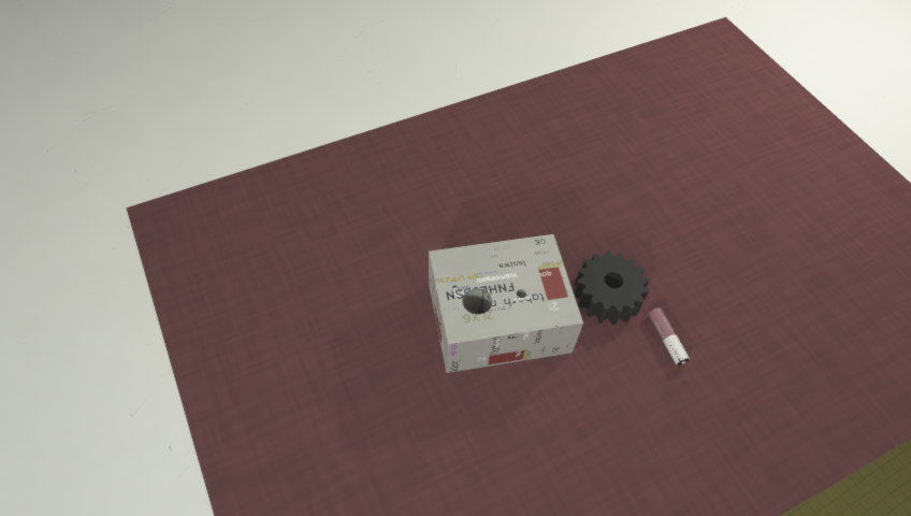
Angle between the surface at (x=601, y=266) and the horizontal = 0 degrees
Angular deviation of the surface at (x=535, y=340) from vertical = 0 degrees
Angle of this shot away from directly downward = 35 degrees
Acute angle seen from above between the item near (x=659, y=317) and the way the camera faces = 21 degrees
